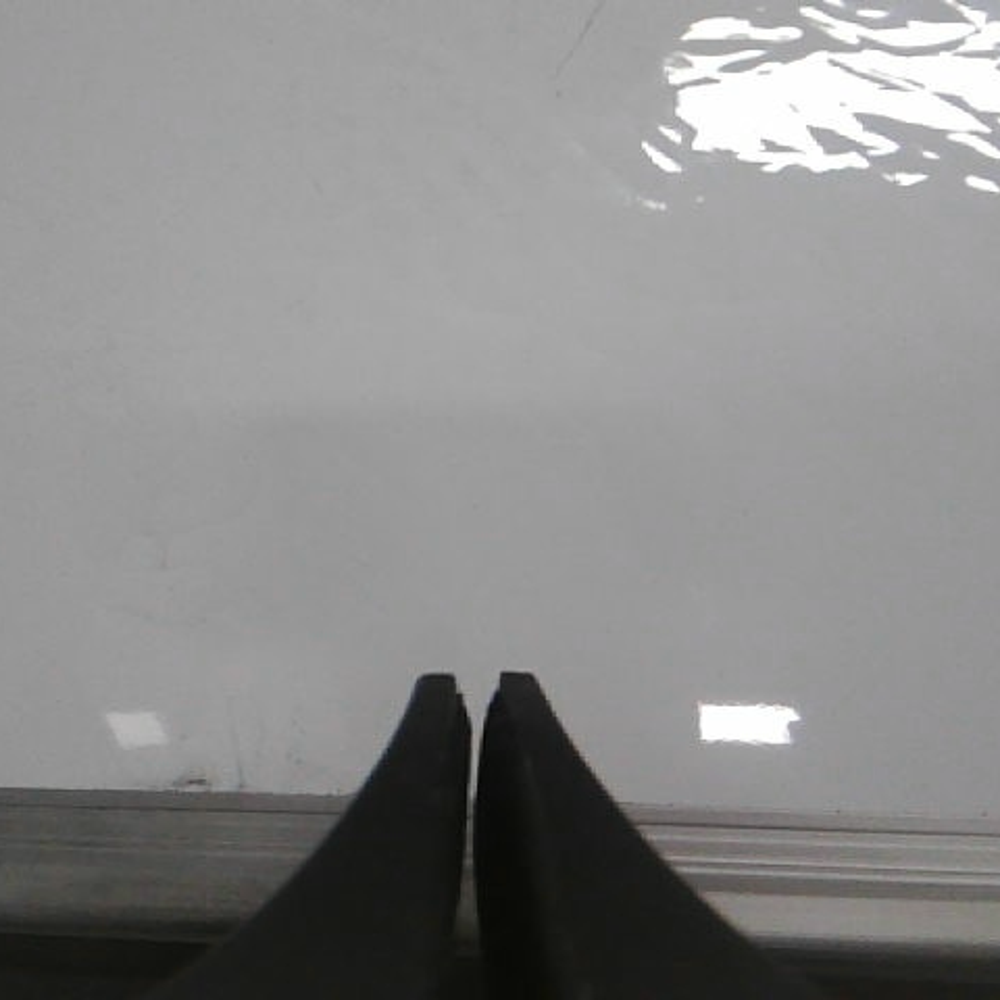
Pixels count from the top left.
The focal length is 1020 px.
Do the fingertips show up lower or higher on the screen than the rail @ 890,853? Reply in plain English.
The fingertips are higher in the image.
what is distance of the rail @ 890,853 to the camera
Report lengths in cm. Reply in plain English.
The rail @ 890,853 has a depth from the camera of 15.3 cm.
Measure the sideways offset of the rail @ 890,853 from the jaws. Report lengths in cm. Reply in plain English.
To line the gripper up with the rail @ 890,853, it needs to move 6.2 cm right.
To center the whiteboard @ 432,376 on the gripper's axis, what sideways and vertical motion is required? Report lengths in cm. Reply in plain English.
The sideways and vertical offset from the gripper's axis to the whiteboard @ 432,376 is 0.6 cm left and 2.4 cm up.
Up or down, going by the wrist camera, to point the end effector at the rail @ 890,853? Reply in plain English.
To point right at the rail @ 890,853, the image-frame shift for the gripper is down.
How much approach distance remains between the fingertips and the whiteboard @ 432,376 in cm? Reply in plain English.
Ignoring sideways offset, the whiteboard @ 432,376 is ahead of the fingertips along the approach axis by 7.0 cm.
